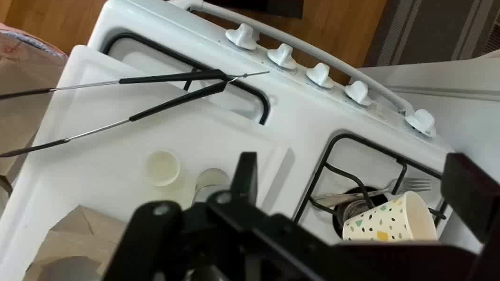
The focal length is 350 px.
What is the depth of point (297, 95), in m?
0.511
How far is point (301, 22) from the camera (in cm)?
145.1
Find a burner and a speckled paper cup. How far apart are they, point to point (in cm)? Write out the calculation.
Burner: pixel (349, 209), depth: about 54.9 cm
Speckled paper cup: pixel (397, 221), depth: about 44.8 cm
Gap in the image plane: about 4.4 cm
Depth gap = 54.9 - 44.8 = 10.1 cm
Distance = sqrt(gap in the image plane^2 + depth gap^2) = sqrt(4.4^2 + 10.1^2) = 11.0 cm
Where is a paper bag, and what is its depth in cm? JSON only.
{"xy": [68, 244], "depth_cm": 36.3}
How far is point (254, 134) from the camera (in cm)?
47.3
